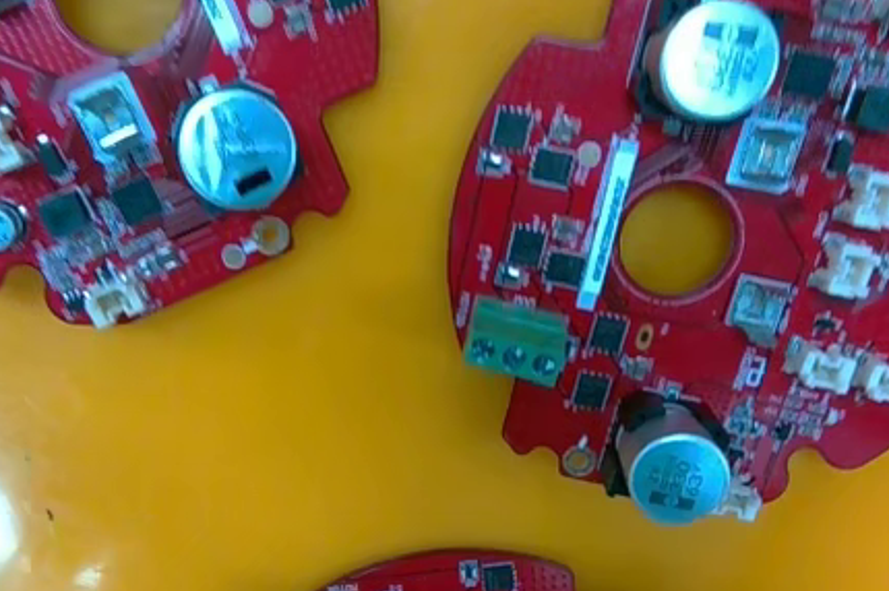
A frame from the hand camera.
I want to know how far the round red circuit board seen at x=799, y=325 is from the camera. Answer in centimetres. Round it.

13 centimetres

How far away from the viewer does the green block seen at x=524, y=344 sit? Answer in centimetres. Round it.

13 centimetres

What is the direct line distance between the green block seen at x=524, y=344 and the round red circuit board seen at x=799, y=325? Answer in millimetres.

48 millimetres

